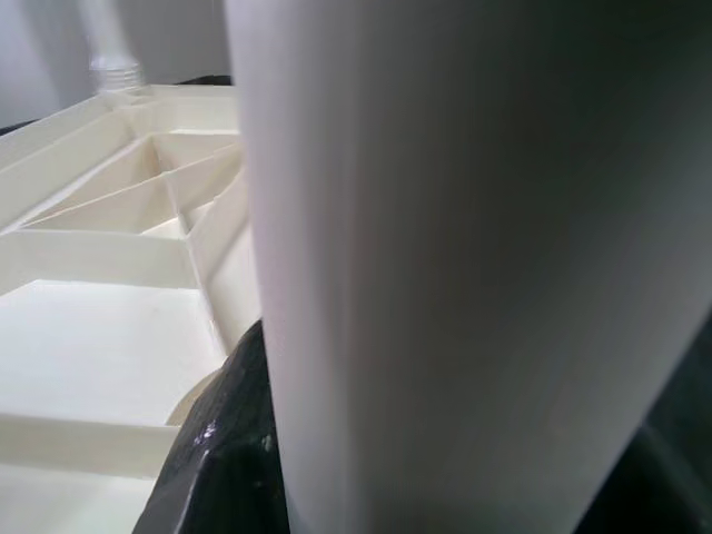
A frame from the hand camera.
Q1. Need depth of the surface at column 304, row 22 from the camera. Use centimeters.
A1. 3.9

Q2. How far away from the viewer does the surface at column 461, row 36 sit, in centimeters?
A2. 3.9

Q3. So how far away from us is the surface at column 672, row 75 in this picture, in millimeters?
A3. 38

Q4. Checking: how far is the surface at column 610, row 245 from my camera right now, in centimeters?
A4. 4.6

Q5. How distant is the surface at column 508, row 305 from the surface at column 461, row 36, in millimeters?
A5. 27

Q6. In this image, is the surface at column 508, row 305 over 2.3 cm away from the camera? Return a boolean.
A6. True

